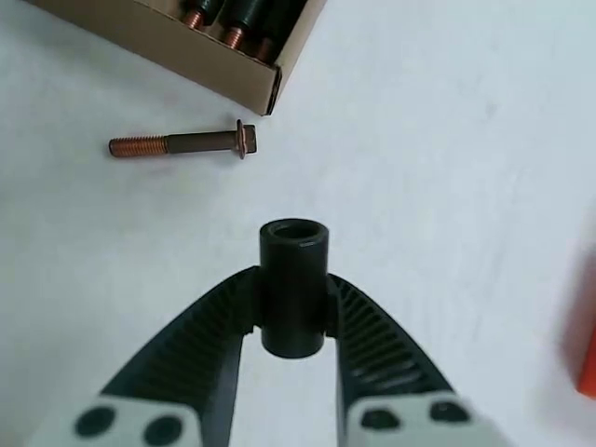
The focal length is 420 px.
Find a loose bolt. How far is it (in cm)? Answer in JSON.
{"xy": [185, 142], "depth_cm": 21.8}
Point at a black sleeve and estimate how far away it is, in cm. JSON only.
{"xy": [291, 284], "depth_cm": 12.3}
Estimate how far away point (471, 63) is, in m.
0.265
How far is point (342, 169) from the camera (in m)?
0.242
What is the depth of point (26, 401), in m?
0.198
